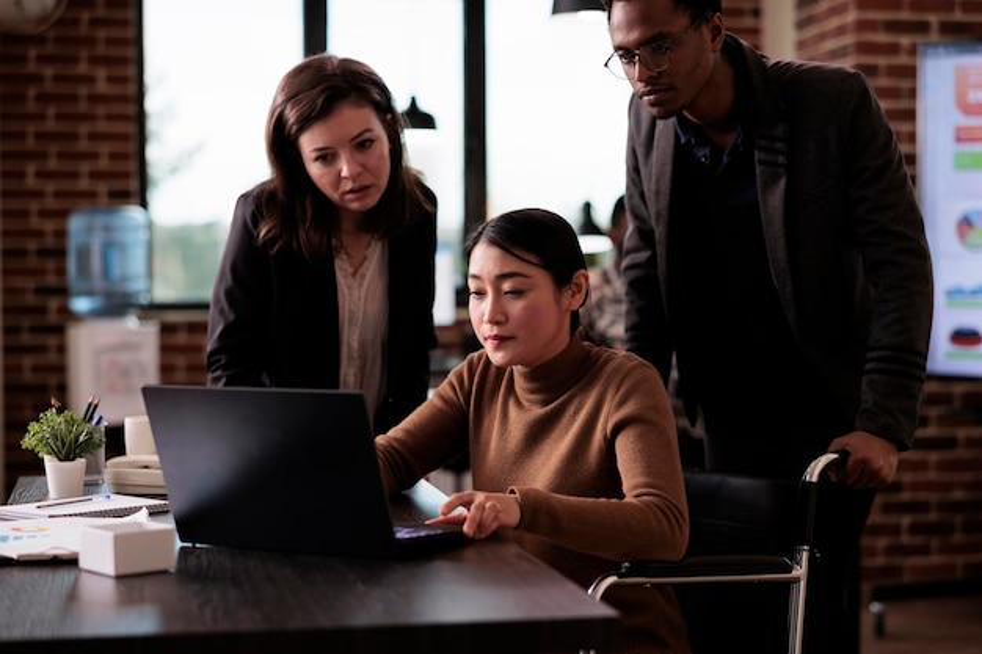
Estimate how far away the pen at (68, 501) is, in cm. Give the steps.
Opposite edges: (35, 505), (110, 496)
True size parallel to the image plane ≈ 12.9 cm
Size in pixels = √((110 - 35)² + (505 - 496)²) = 76 px
Focal length ≈ 2310 px
Distance from the camera = focal length · true size / size in pixels = 2310 · 12.9 / 76 = 392.1 cm
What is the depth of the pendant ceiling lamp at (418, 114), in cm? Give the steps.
Opposite edges: (401, 115), (433, 116)
True size parallel to the image plane ≈ 10.0 cm
Size in pixels = √((433 - 401)² + (116 - 115)²) = 32 px
Distance from the camera = focal length · true size / size in pixels = 2310 · 10.0 / 32 = 721.9 cm
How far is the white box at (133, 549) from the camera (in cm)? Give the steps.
Opposite edges: (78, 549), (176, 549)
True size parallel to the image plane ≈ 13.8 cm
Size in pixels = 176 - 78 = 98 px
Distance from the camera = focal length · true size / size in pixels = 2310 · 13.8 / 98 = 325.3 cm
